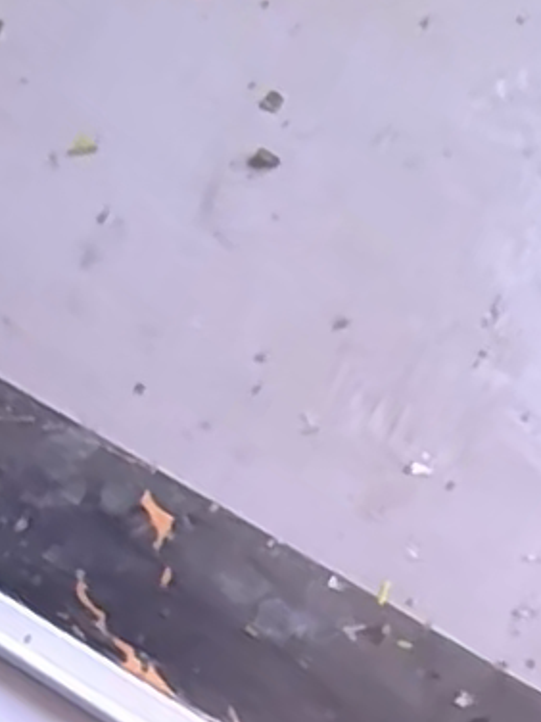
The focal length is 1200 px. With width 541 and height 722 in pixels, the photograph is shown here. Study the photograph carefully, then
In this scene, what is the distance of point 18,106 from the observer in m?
0.638

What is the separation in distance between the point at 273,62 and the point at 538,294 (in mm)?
186

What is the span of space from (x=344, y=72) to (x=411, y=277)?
124 millimetres

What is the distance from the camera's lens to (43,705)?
0.523m

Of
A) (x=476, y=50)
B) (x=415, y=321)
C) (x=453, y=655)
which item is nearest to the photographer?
(x=453, y=655)

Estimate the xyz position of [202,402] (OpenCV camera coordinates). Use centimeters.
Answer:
(-3.3, 2.0, 58.3)

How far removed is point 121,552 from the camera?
1.812 ft

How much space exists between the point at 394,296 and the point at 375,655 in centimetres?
17.7

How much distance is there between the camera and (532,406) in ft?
1.920

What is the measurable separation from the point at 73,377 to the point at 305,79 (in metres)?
0.203

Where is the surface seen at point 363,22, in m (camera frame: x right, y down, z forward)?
(0.049, -0.181, 0.664)

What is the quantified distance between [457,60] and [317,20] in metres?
0.078

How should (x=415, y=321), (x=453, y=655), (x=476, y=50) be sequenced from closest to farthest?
1. (x=453, y=655)
2. (x=415, y=321)
3. (x=476, y=50)

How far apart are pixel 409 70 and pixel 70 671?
1.173ft

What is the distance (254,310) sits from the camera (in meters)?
0.601

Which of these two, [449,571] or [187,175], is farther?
[187,175]

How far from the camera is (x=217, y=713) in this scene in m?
0.527

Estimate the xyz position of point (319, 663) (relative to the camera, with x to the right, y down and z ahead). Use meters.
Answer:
(0.022, 0.138, 0.539)

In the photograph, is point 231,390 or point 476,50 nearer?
point 231,390

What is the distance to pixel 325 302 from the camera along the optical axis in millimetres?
600

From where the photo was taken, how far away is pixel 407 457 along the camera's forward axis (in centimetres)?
57.3

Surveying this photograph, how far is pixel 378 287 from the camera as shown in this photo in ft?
1.980
